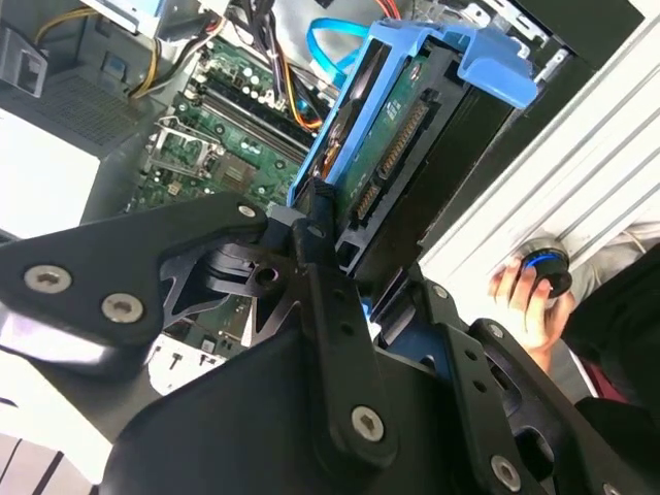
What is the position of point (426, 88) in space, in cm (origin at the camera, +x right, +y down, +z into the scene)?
(2.7, -4.3, 11.0)

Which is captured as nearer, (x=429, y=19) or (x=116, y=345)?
(x=116, y=345)

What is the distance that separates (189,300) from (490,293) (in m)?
0.525

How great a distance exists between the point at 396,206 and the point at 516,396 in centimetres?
6.1

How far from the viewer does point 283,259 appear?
10.9 cm

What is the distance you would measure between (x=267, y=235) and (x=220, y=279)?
0.065 ft

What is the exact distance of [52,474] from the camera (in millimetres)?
1187

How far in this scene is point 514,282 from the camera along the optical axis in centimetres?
52.4

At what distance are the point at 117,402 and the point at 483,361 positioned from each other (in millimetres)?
75

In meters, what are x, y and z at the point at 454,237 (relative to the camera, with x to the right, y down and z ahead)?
(0.164, -0.010, 0.531)

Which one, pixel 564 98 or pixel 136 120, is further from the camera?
pixel 136 120

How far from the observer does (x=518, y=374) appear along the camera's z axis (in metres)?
0.106

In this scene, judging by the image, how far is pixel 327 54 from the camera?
406 millimetres

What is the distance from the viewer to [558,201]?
0.498 metres

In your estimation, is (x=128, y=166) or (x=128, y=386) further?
(x=128, y=166)

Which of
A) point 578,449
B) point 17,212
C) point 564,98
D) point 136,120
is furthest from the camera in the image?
point 136,120

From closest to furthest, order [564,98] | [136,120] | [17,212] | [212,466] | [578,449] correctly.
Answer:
[212,466], [578,449], [564,98], [17,212], [136,120]

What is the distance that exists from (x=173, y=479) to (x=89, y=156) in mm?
325

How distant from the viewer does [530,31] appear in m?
0.250

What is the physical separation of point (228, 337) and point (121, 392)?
408mm

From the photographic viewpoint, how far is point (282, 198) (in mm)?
484

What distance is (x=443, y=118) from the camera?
11.0 cm

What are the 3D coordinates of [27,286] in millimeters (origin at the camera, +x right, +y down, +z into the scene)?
(-46, 6, 62)
